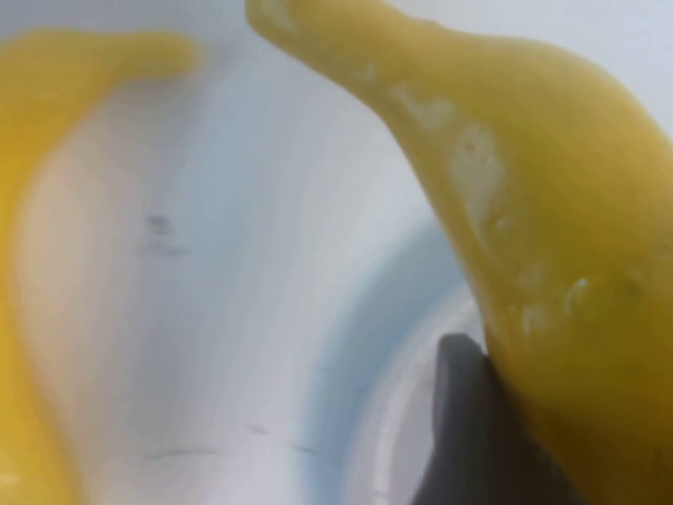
How far is the point at (x=213, y=17) from where the picture was taken?
(A) 112 mm
(B) 196 mm
(C) 63 mm

(B)

Distance of the point at (x=280, y=279) from camera < 300 mm?
(A) Yes
(B) No

(A)

how far away is the point at (x=163, y=155) from the camera in this shot
(A) 200 mm
(B) 103 mm

(A)

Estimate how far the point at (x=213, y=17) lies from the point at (x=280, y=279) in the physical scene.
(A) 57 mm
(B) 84 mm

(B)

Less than 100 mm from the camera: is that where the point at (x=146, y=331) is?
(A) No
(B) Yes

(A)

From where the camera sits, does the point at (x=280, y=376) lie nearer than the point at (x=471, y=404)?
(A) Yes
(B) No

(B)

please estimate depth for the point at (x=192, y=275)
(A) 404 mm
(B) 204 mm

(B)

how far apart the point at (x=192, y=275) and the point at (x=146, y=331)
(A) 24 mm
(B) 35 mm

(A)

